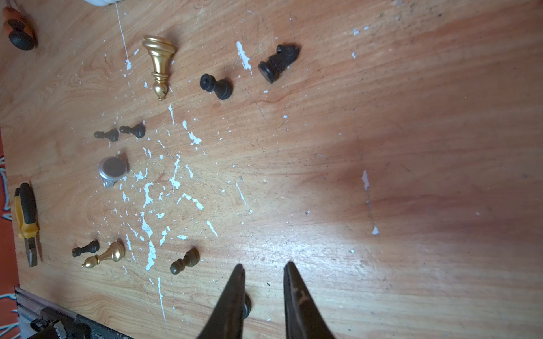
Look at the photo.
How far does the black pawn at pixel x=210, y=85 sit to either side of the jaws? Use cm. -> Left: 5 cm.
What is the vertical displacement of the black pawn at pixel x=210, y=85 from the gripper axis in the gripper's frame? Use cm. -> Up: 7 cm.
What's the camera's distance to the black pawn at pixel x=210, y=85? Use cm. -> 16 cm.
